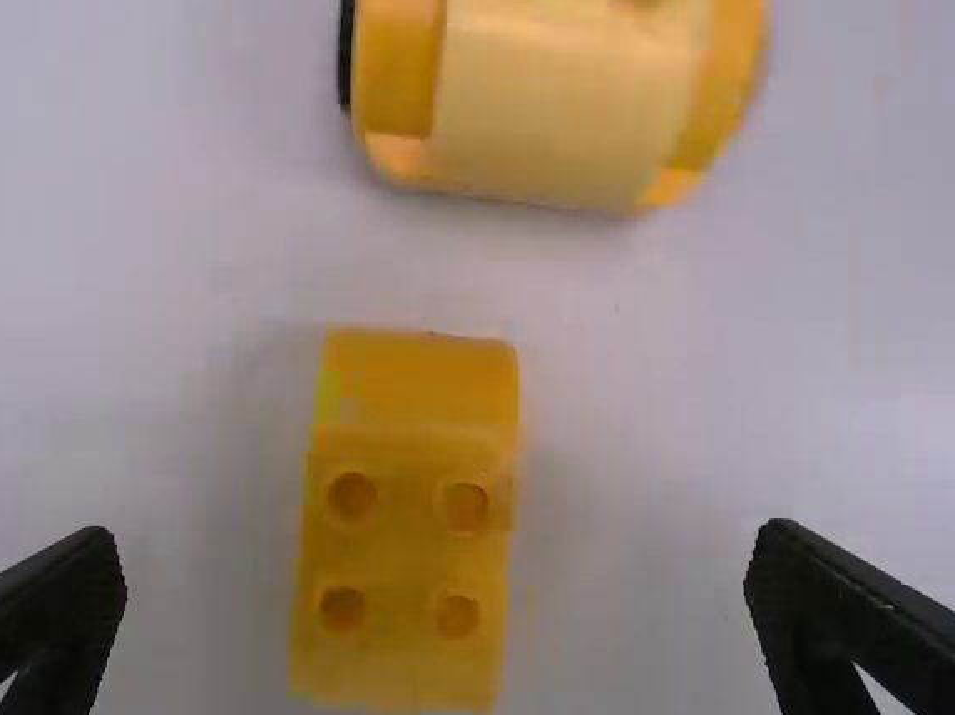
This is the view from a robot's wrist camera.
Q: aim check on the yellow curved block at x=581, y=74, tolerance 4 centimetres
Return a boolean.
A: false
Q: What's the range from the camera to the yellow curved block at x=581, y=74? Roughly is fine.
A: 8 centimetres
